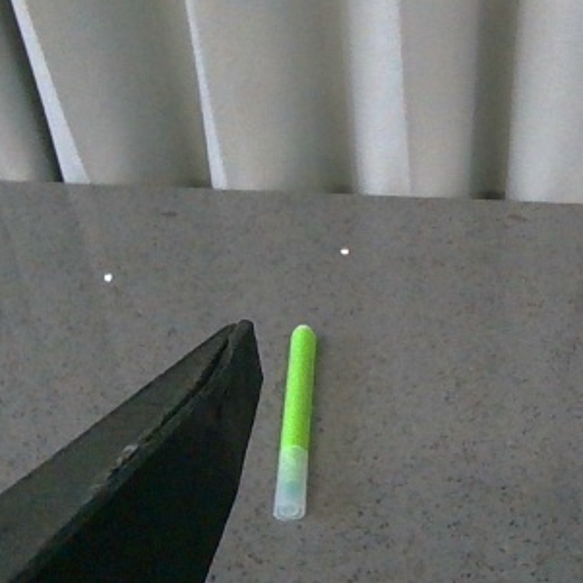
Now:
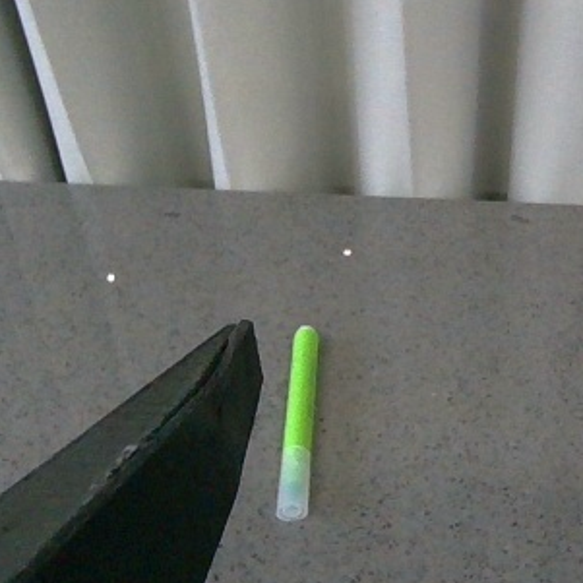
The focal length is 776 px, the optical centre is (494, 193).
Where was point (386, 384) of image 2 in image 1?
[383, 383]
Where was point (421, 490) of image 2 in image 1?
[418, 490]
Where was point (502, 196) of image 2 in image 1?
[500, 195]
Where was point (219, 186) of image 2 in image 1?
[217, 186]
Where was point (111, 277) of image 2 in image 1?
[108, 277]
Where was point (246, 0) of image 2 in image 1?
[243, 0]
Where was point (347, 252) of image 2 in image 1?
[345, 251]
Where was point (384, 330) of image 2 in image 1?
[381, 329]
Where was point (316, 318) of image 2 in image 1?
[314, 317]
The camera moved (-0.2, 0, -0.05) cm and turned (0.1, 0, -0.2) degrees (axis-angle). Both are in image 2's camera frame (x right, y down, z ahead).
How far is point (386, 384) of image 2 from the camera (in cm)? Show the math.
Same point in image 1: (383, 383)
Lens distortion: small
Without the rotation = (383, 383) rotated by (-0.1, 0, 0.2) degrees = (382, 384)
Disparity in x = 382 − 386 = -4 px, too small to triangulate
Depth by eye ≈ 47.3 cm
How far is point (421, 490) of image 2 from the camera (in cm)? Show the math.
Same point in image 1: (418, 490)
Lens distortion: small
Without the rotation = (418, 490) rotated by (-0.1, 0, 0.2) degrees = (417, 491)
Disparity in x = 417 − 421 = -4 px, too small to triangulate
Depth by eye ≈ 40.8 cm
